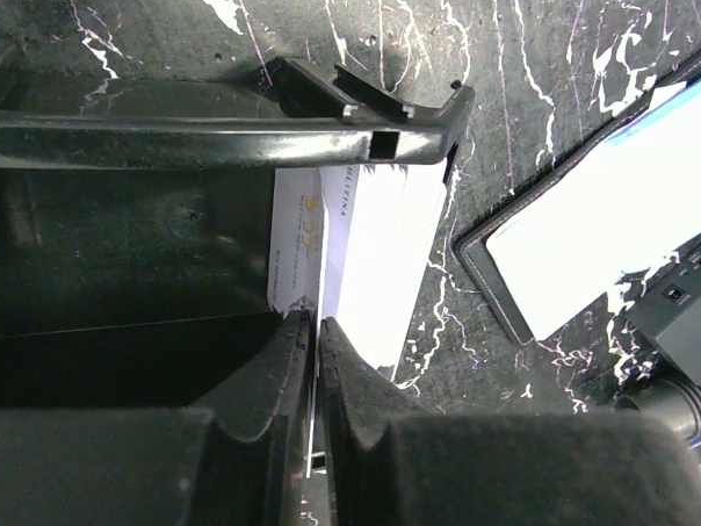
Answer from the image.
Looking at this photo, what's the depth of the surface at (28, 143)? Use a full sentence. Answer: The distance between the camera and the surface at (28, 143) comes out to 92 mm.
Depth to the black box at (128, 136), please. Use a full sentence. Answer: The distance between the camera and the black box at (128, 136) comes out to 97 mm.
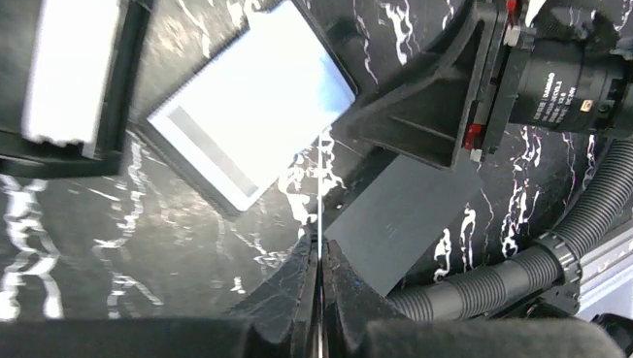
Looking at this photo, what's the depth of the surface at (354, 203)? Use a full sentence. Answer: The distance between the camera and the surface at (354, 203) comes out to 359 mm.
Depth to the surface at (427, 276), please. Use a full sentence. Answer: The distance between the camera and the surface at (427, 276) comes out to 447 mm.
